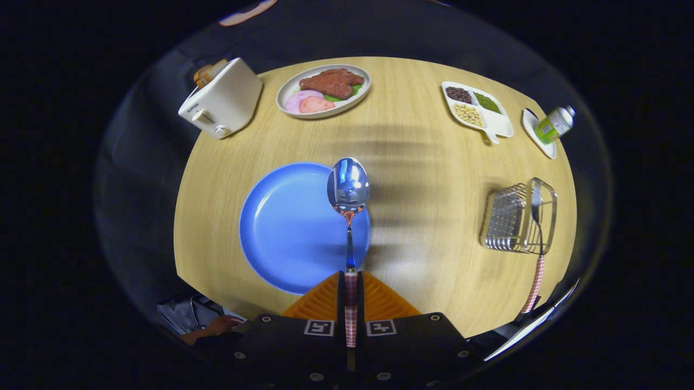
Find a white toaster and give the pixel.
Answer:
[222,100]

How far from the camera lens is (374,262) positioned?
0.24m

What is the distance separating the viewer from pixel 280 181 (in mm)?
275

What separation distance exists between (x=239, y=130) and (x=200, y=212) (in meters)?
0.25

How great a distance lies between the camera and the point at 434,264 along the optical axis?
0.23 meters

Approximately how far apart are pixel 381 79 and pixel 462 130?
0.23 m

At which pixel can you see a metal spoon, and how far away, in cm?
[348,187], 15.3 cm

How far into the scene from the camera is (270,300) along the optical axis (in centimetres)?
25.2

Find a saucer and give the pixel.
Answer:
(529,127)

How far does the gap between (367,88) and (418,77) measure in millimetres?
169

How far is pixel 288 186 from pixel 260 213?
7.3 centimetres

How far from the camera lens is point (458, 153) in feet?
0.84

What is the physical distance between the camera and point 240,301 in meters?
0.26

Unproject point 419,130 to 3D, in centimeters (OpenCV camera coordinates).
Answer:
(12.0, -14.7, 27.6)

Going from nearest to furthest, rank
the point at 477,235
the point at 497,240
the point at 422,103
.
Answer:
the point at 497,240, the point at 477,235, the point at 422,103

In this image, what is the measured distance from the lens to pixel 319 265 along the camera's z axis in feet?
0.80

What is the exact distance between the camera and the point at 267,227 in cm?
26.9

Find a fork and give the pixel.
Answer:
(540, 268)

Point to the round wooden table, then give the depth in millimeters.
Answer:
(428, 179), 257 millimeters

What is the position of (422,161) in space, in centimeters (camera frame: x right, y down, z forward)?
(11.3, -7.6, 26.4)

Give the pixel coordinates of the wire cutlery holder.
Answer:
(518, 217)

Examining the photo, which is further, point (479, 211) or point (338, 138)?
point (338, 138)

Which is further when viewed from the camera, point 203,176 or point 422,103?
point 203,176
